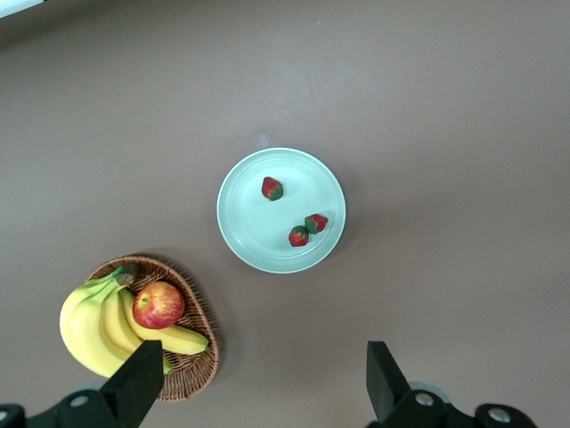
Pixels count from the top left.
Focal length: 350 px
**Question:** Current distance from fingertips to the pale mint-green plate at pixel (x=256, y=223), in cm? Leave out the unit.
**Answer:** 39.8

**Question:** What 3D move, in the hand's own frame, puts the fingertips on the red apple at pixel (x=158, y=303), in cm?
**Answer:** 18.8 to the left, 10.1 down, 35.6 forward

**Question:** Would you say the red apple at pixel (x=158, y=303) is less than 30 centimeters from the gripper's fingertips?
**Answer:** No.

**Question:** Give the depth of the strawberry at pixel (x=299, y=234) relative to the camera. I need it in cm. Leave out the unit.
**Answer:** 53.0

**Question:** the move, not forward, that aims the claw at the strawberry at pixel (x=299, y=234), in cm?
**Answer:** 2.8 to the right, 0.5 up

